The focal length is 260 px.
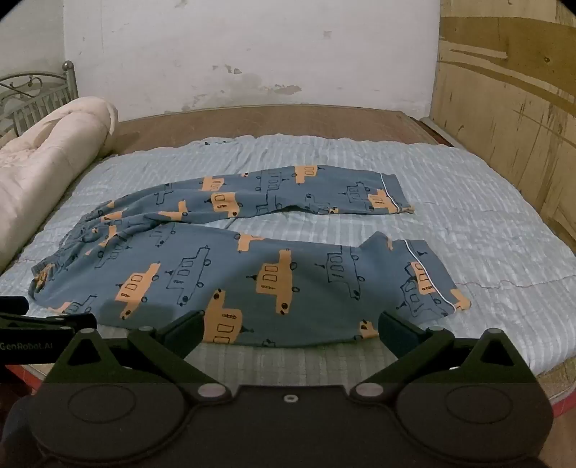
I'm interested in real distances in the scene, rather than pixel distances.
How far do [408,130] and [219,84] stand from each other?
3.367ft

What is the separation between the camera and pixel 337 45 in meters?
1.063

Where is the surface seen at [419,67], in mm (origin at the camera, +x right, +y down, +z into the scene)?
(688, -967, 1061)

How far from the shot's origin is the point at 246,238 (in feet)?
1.228

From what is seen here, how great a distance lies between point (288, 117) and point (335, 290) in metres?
1.005

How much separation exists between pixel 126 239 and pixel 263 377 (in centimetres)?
31.6

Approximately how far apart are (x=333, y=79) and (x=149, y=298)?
4.489 ft

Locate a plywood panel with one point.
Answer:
(511, 126)

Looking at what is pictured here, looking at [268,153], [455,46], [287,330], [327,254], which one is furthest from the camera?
[455,46]

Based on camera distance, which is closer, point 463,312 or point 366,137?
point 463,312

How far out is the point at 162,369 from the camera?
0.062m

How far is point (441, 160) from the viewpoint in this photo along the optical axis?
570 mm

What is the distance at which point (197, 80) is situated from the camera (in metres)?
1.242

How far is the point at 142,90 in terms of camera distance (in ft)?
4.177

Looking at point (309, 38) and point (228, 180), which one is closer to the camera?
point (228, 180)

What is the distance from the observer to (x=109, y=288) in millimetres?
299

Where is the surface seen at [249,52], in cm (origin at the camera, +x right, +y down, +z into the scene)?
(-21.3, -103.5, 112.8)

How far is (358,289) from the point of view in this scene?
0.299 m
